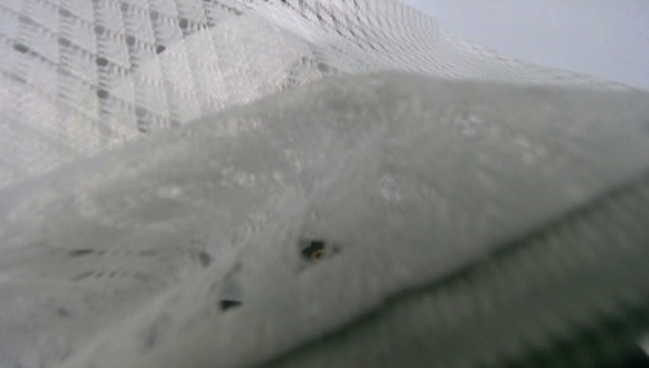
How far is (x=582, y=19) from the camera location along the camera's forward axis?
21.0 centimetres

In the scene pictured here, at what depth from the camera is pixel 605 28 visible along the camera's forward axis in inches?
8.08

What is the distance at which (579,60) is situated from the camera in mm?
186

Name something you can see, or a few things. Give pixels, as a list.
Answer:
- mesh bag (306, 154)

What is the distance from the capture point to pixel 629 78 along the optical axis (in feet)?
0.583

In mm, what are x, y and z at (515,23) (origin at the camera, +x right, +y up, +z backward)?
(118, 99, -204)

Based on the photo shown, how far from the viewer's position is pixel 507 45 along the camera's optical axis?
0.192 metres

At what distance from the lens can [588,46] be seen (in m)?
0.193

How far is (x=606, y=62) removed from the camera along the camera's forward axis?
7.31 inches

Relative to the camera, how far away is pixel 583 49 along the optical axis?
0.192 m
